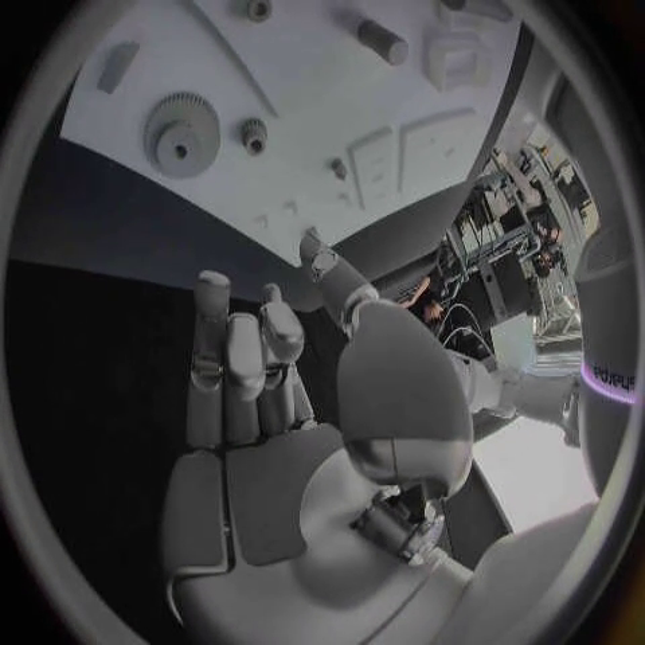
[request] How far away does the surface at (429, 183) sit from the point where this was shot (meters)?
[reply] 0.239
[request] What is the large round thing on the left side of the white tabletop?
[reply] It is a grey gear with teeth around its rim and a raised hub in the middle.
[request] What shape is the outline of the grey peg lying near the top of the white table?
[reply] It is a cylinder with a round, flat end.
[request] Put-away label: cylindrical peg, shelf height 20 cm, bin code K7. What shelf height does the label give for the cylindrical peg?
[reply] The label gives a shelf height of 20 cm.
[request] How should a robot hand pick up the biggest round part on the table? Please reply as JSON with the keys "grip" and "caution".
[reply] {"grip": "close the fingers around the raised round hub in the middle", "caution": "avoid knocking the small part beside it"}
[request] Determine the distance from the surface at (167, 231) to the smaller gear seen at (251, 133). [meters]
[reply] 0.148
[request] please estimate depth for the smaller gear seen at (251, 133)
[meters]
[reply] 0.102
